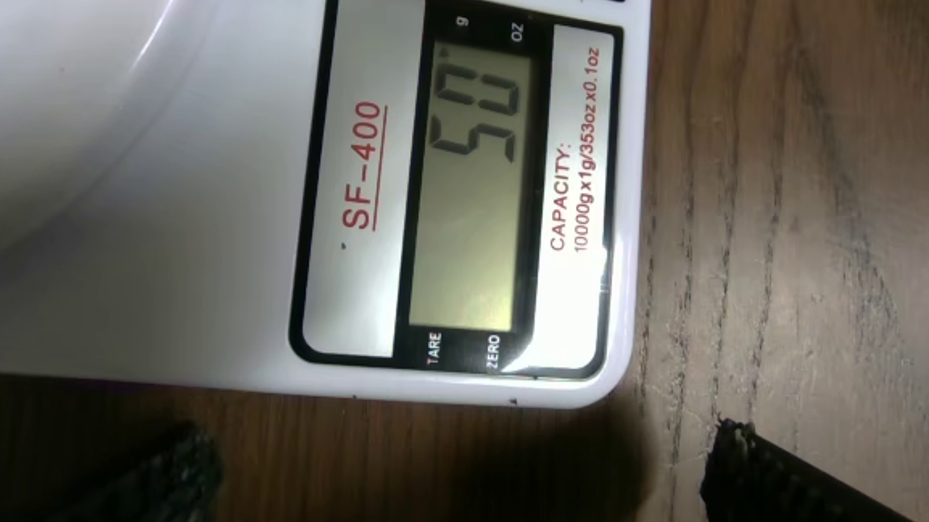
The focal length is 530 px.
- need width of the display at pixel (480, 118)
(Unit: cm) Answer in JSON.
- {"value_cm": 1.8}
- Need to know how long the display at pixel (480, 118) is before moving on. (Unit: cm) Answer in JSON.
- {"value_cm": 5.2}
